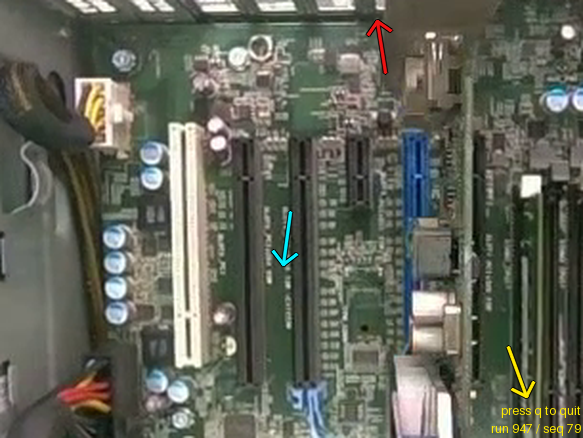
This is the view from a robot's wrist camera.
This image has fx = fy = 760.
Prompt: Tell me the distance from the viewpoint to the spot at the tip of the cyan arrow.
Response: Approximately 28.0 cm.

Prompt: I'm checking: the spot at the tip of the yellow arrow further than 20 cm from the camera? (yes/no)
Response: Yes.

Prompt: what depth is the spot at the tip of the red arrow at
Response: Approximately 27.7 cm.

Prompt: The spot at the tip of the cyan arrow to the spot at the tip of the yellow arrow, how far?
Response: Approximately 10.1 cm.

